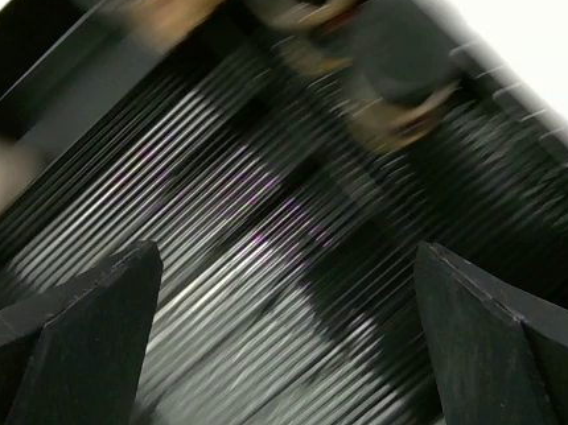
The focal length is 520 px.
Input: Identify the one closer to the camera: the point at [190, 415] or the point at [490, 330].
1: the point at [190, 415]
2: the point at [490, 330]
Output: 2: the point at [490, 330]
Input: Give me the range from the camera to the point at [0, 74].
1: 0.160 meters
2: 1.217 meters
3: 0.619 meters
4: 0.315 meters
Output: 4: 0.315 meters
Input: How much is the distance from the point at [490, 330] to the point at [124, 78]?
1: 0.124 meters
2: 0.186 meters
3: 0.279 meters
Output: 3: 0.279 meters
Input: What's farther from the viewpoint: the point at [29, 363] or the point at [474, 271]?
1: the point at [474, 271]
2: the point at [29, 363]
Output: 1: the point at [474, 271]
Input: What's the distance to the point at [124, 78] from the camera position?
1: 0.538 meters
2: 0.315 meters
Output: 2: 0.315 meters
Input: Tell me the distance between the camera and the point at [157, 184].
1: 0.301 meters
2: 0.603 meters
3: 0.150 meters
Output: 1: 0.301 meters
